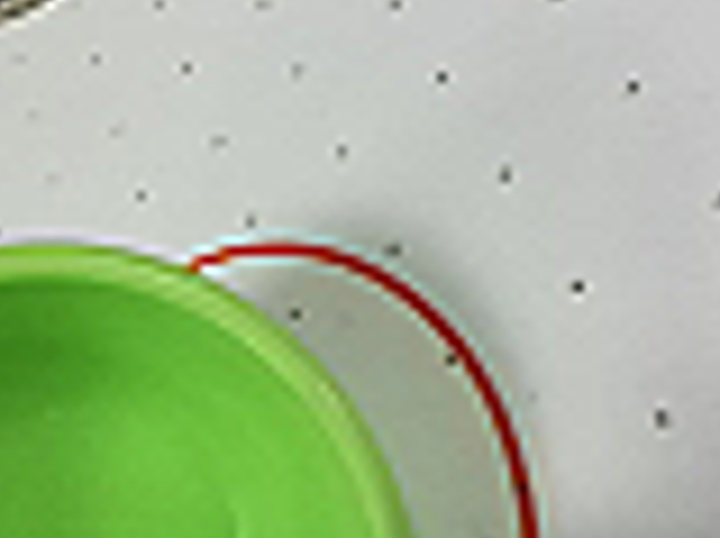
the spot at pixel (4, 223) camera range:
9.0 inches
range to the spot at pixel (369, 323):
6.4 inches
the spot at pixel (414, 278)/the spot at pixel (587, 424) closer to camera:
the spot at pixel (587, 424)
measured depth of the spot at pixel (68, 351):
5.7 inches
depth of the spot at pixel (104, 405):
6.1 inches
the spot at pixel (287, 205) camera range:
7.0 inches
